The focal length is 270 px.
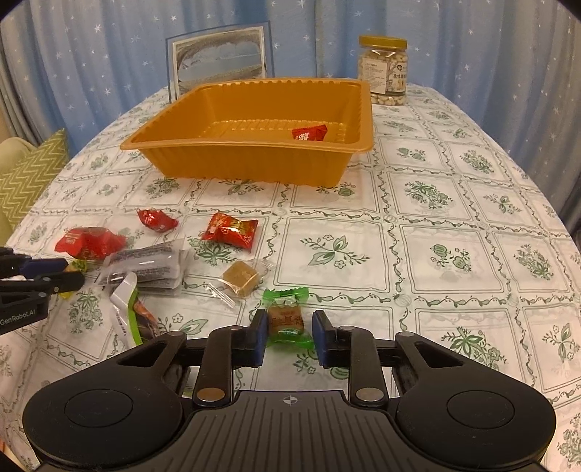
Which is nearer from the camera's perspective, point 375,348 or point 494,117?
point 375,348

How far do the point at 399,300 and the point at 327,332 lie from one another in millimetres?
99

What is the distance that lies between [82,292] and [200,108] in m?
0.32

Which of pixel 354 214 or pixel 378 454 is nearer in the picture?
pixel 378 454

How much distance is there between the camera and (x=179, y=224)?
245 millimetres

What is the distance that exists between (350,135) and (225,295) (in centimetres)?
22.2

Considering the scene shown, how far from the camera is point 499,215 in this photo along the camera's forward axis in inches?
8.89

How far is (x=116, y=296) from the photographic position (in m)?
0.16

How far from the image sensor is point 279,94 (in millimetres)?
354

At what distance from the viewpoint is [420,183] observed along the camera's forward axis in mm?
266

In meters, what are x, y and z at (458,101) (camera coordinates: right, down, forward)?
(0.542, -0.483, 0.652)

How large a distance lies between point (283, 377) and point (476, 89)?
0.95 meters

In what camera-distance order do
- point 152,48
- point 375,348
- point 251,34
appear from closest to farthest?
point 375,348, point 251,34, point 152,48

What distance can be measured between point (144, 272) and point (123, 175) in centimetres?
23.5

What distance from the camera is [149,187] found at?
296mm

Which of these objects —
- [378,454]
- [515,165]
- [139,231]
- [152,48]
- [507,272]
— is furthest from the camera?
[152,48]

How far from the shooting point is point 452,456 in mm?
32

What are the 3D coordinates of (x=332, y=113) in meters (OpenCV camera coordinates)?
(0.061, -0.199, 0.355)

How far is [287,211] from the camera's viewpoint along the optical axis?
24.6 cm

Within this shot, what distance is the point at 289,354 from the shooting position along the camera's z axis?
15.4cm

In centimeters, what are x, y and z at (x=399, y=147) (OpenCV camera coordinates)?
(14.4, -13.6, 31.9)

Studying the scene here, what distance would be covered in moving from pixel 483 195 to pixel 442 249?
0.12 m

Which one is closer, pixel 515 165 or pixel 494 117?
pixel 515 165
